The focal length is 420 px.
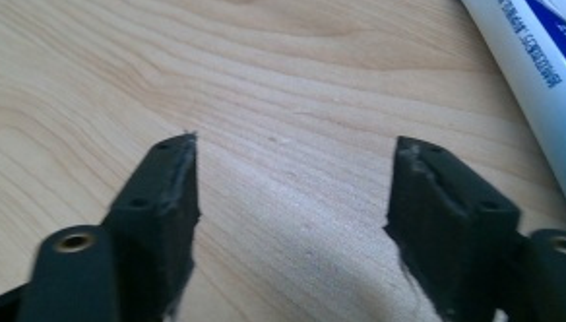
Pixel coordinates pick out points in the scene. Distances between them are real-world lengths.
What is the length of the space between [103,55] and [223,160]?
88 millimetres

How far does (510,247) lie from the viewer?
0.07 m

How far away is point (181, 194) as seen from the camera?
78mm

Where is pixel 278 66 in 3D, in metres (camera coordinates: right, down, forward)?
(-0.002, -0.040, 0.179)

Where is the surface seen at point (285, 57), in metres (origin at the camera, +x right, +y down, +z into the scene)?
(0.001, -0.045, 0.182)

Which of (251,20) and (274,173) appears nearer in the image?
(274,173)

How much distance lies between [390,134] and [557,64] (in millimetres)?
54

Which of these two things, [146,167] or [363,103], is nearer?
[146,167]

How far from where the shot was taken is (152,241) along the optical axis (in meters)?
0.07

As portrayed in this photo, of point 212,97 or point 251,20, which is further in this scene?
point 251,20

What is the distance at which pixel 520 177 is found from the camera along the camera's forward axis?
0.14m

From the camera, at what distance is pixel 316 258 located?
0.13 meters

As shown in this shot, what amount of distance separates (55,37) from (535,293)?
0.22 metres

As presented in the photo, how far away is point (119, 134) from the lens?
6.54 inches

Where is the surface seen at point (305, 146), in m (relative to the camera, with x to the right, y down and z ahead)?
(0.008, -0.005, 0.156)

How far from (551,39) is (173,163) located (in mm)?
121

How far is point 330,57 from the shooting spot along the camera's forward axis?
0.588 feet

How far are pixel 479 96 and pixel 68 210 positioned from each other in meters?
0.16

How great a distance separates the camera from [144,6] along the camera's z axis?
0.21m

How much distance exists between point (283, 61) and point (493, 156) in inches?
3.50

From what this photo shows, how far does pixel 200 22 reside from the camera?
0.655 feet

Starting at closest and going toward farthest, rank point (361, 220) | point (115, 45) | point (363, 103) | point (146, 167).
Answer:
point (146, 167)
point (361, 220)
point (363, 103)
point (115, 45)

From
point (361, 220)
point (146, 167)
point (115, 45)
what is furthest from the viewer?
point (115, 45)
